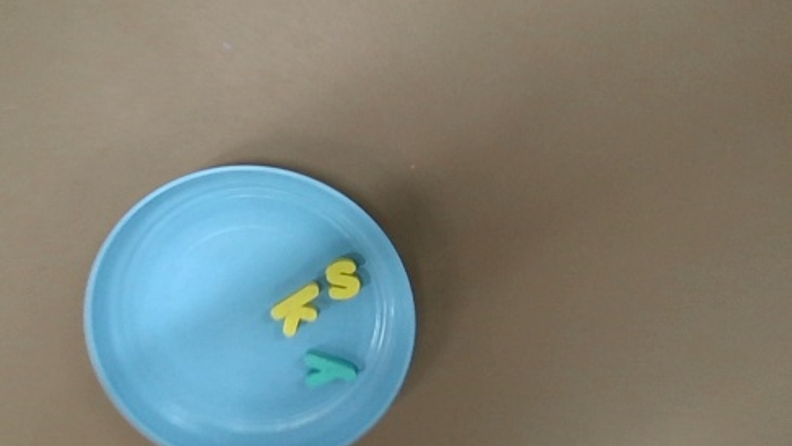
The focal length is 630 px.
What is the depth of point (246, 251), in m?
0.387
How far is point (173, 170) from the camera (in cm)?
37.8
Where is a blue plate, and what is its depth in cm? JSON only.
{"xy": [192, 357], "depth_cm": 40.5}
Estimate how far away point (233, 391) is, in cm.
41.1
